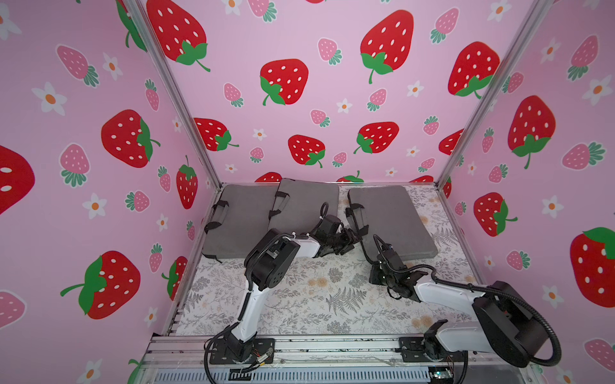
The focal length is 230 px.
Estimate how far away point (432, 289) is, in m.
0.58
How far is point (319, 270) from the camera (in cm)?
93.7
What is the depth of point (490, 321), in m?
0.44
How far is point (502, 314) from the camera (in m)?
0.44
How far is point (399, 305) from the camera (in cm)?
85.0
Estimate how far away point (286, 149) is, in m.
1.12
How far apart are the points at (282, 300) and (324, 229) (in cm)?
30.7
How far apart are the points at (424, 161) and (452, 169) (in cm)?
14.2
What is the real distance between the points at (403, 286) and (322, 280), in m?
0.34
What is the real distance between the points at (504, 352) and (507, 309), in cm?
8.7
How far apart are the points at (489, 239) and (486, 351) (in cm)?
54.2
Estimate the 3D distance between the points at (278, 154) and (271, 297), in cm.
65.1
